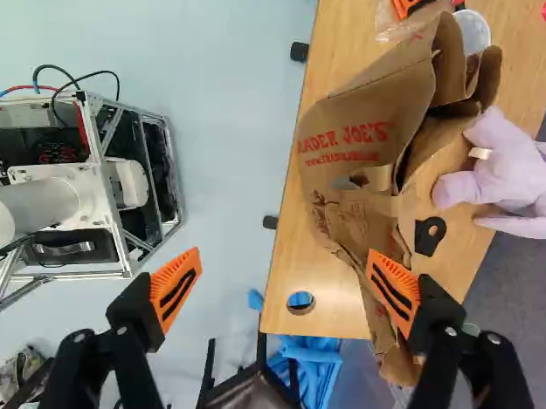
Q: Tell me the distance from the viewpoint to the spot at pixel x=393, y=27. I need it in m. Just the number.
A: 0.402
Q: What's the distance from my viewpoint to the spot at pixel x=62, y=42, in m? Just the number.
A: 0.887
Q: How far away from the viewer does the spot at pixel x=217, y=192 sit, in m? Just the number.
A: 1.158
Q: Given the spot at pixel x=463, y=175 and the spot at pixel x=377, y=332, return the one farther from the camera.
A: spot at pixel x=463, y=175
